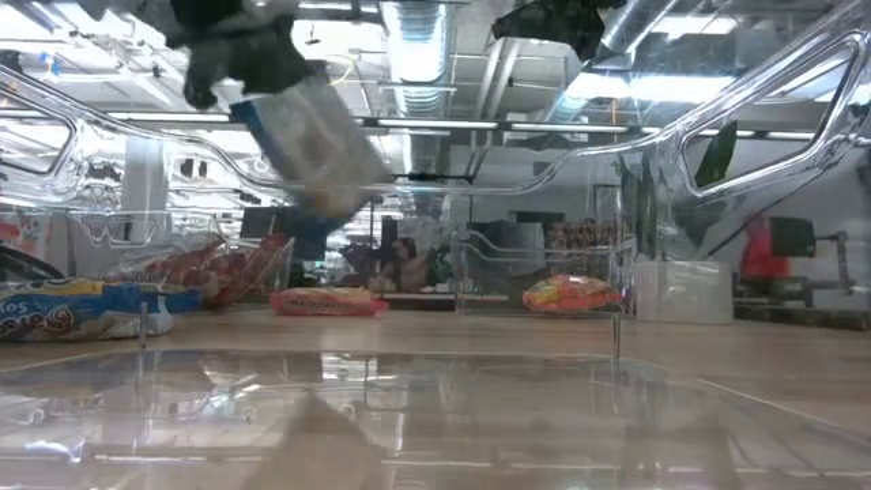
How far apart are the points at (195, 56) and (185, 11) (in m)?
0.079
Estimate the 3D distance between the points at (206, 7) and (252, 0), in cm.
5.3
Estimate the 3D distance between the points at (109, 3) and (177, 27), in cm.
7.2
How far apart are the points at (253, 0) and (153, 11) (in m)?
0.085
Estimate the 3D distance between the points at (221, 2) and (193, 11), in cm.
3.0
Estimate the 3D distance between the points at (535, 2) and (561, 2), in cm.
2.2
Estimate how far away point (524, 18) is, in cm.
38.5
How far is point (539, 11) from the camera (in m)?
0.386
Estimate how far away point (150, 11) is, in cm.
38.2
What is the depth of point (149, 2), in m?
0.377
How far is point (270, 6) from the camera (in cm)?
44.9
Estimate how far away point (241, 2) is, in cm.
39.8
